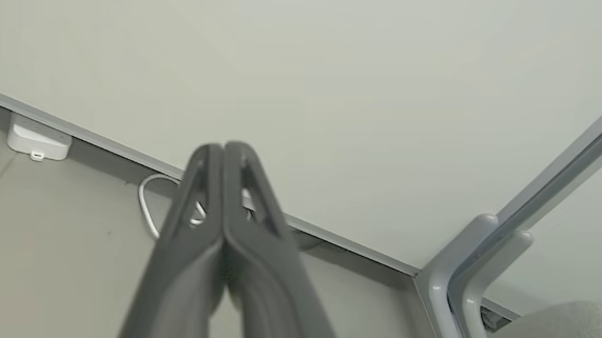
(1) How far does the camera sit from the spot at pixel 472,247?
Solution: Maybe 94.7 centimeters.
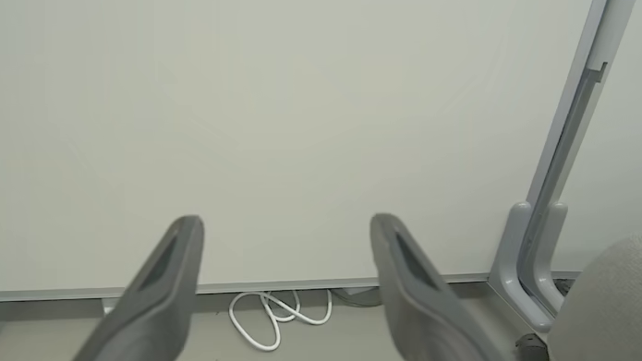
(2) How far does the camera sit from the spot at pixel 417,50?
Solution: Maybe 69.3 centimeters.
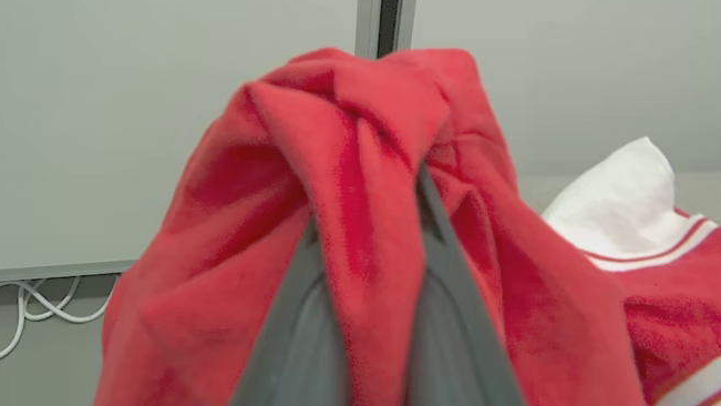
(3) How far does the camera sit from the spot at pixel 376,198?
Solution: Maybe 7.9 centimeters.
